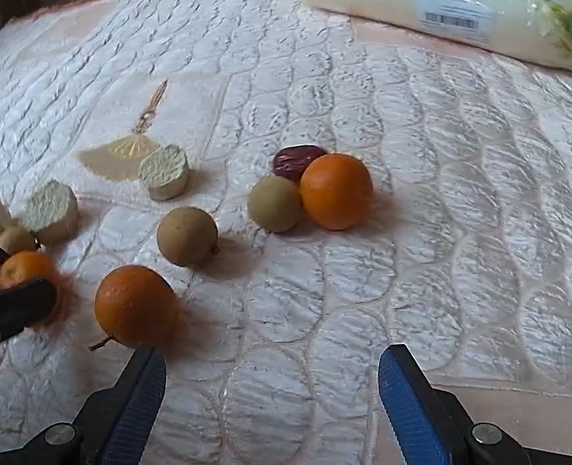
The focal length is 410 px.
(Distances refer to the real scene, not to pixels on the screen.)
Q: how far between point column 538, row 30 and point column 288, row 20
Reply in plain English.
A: Taking depth into account, point column 538, row 30 and point column 288, row 20 are 8.4 inches apart.
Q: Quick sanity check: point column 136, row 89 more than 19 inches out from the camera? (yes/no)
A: no
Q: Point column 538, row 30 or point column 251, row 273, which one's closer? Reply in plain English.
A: In the depth comparison of point column 251, row 273 and point column 538, row 30, the closer one is point column 251, row 273.
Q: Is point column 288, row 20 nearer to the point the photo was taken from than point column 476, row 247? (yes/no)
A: no
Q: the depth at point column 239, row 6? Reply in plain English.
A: The distance from the camera to point column 239, row 6 comes out to 14.4 inches.
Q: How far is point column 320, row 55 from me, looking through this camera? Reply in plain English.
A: The range from the camera to point column 320, row 55 is 11.2 inches.
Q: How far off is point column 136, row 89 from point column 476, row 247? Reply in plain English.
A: The distance separating point column 476, row 247 and point column 136, row 89 is roughly 10.0 inches.
